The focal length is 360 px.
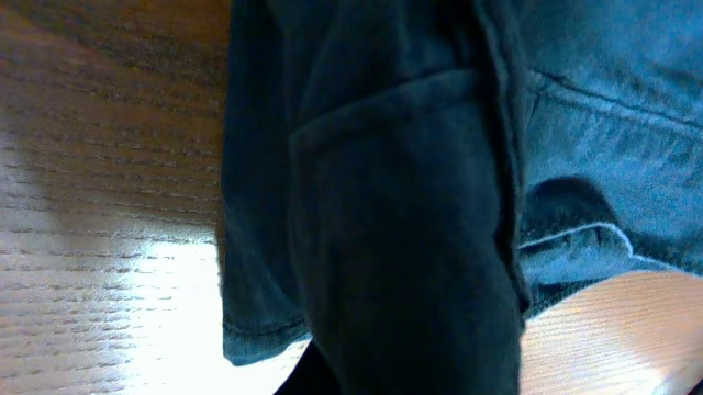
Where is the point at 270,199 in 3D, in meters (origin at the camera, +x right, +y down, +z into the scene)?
(-0.019, 0.000, 0.083)

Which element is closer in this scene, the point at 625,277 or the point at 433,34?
the point at 433,34

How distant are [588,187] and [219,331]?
0.469ft

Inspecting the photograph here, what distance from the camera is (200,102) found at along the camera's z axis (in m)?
0.073

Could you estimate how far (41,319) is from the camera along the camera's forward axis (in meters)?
0.081

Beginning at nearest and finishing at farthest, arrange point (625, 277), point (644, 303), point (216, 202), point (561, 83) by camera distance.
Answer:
point (216, 202) → point (561, 83) → point (625, 277) → point (644, 303)

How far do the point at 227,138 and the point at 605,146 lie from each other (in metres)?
0.134

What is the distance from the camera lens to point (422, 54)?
74mm

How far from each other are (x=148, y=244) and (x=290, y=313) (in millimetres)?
41

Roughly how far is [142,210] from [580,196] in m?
0.147

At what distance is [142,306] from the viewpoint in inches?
3.51

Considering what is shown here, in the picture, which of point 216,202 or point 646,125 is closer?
point 216,202

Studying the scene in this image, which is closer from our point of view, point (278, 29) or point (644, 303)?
point (278, 29)

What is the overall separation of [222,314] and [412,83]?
7.9 centimetres

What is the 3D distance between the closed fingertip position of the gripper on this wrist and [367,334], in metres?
0.035

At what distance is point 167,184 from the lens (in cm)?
7.8

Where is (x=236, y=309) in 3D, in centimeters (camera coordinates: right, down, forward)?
(-3.2, 3.1, 9.9)

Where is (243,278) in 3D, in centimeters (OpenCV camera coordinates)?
(-2.9, 2.1, 9.3)

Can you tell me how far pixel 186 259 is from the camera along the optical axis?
0.288ft

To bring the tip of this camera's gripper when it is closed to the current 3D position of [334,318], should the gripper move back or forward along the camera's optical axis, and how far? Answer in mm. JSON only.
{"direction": "back", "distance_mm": 29}

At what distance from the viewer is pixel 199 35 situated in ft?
0.220

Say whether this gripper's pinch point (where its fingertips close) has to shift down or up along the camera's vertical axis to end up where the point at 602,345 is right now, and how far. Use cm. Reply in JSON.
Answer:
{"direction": "down", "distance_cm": 6.3}

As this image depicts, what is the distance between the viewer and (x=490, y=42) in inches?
3.19

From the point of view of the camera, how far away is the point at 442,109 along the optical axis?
0.075 meters

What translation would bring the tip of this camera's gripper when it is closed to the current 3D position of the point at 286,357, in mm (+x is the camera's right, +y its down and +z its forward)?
(-22, 19, 23)

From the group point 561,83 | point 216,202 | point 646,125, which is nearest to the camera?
point 216,202
